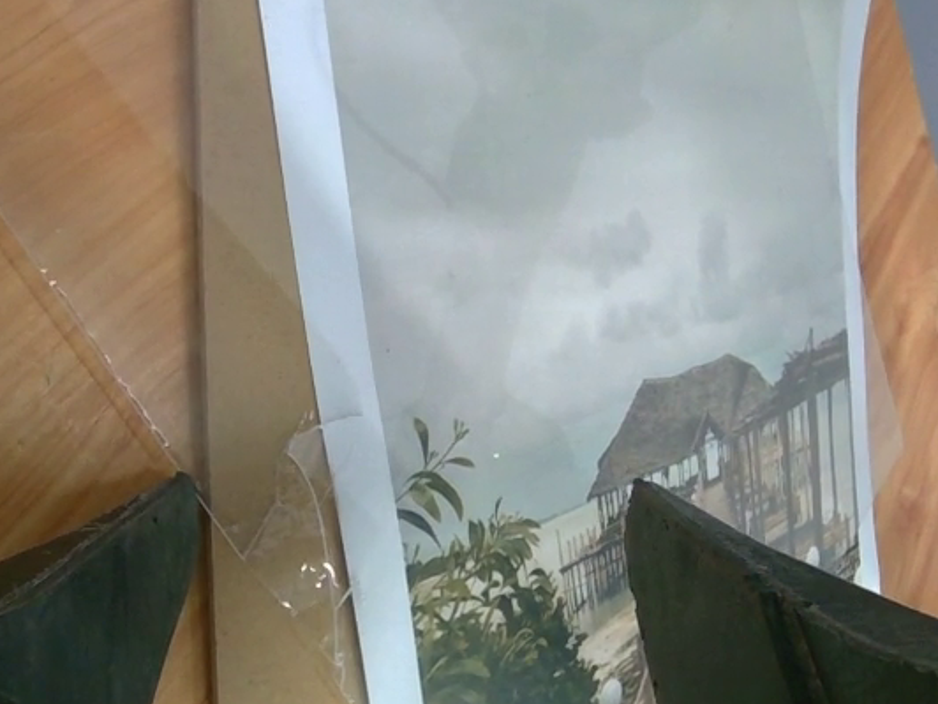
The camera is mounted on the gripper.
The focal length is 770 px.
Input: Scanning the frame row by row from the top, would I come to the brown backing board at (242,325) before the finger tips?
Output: Yes.
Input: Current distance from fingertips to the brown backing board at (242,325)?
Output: 5.0 centimeters.
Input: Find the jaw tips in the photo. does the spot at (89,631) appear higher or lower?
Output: Lower.
